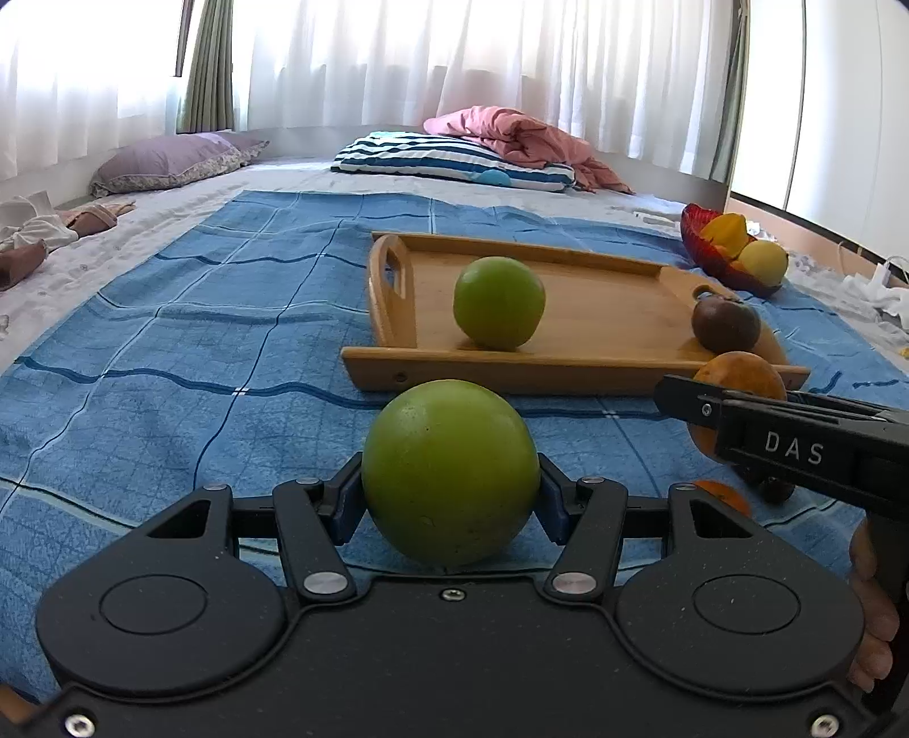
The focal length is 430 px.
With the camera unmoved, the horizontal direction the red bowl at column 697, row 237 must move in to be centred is left.
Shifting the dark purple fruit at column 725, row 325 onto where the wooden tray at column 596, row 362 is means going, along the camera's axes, 14 cm left, 3 cm down and 6 cm back.
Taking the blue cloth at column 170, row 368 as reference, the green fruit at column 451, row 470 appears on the right side in the photo.
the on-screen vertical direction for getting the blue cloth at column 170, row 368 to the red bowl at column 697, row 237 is up
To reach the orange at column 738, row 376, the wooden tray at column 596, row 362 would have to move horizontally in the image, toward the right.
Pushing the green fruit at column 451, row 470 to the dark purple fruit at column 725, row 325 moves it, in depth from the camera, farther
